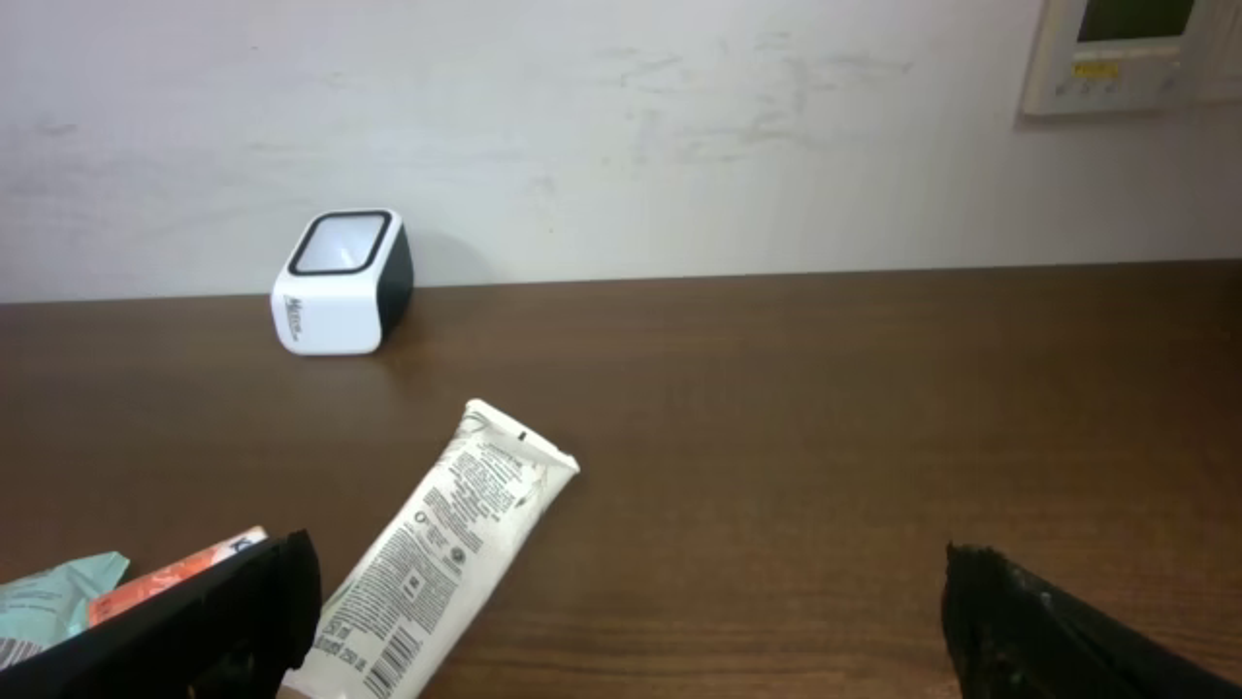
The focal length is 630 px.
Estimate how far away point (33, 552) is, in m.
0.347
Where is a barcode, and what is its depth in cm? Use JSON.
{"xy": [394, 661], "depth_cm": 23.9}
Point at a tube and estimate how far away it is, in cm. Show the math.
Position in the image: (412, 595)
Opposite edges: (378, 536), (480, 608)
Size in the image = sqrt((480 - 378)^2 + (608 - 536)^2) = 125 px
Actual size: about 5.6 cm
Distance = focal length * actual size / size in the image = 630 * 5.6 / 125 = 28.2 cm
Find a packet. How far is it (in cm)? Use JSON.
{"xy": [45, 599], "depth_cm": 27.1}
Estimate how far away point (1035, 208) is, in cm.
59.0
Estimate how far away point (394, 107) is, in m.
0.565
